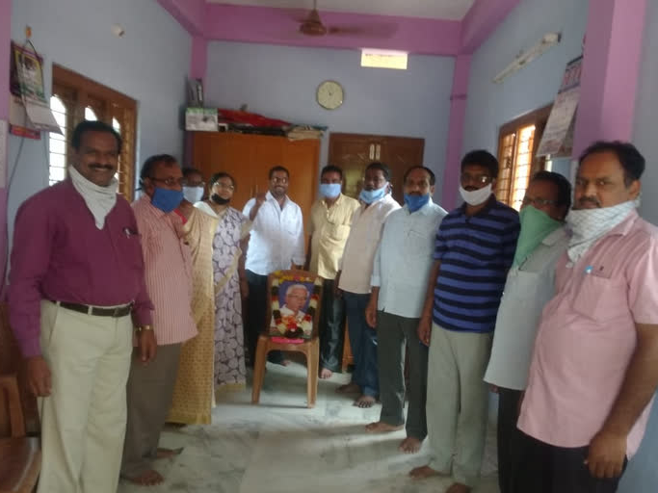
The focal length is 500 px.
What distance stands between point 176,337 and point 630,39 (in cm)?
216

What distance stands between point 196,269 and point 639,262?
1963mm

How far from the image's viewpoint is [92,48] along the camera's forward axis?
305 cm

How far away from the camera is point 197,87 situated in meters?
4.73

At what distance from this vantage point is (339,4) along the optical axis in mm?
4530

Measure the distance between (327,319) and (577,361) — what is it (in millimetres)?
2541

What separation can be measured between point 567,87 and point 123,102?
113 inches

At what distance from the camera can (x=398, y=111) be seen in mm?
4964

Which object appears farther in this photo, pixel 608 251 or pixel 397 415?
pixel 397 415

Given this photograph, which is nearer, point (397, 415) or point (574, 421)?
point (574, 421)

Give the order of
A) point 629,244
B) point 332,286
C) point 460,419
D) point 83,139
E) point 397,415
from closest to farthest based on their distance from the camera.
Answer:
1. point 629,244
2. point 83,139
3. point 460,419
4. point 397,415
5. point 332,286

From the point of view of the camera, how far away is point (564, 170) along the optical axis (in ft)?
8.38

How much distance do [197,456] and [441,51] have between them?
409 cm

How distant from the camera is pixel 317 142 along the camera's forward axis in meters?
4.73

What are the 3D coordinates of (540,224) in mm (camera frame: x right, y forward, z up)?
(770, 1806, 79)

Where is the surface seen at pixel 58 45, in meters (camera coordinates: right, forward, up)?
(-1.42, 2.68, 1.06)

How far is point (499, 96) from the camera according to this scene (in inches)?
150

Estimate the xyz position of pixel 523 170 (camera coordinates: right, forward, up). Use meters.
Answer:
(1.27, 3.24, 0.49)

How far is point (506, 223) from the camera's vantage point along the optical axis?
2.06 metres

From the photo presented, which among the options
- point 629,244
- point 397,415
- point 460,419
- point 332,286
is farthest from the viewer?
point 332,286

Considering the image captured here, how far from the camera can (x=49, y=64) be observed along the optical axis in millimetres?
2615

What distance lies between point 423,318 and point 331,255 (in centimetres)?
143

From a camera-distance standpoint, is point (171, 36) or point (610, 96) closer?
point (610, 96)
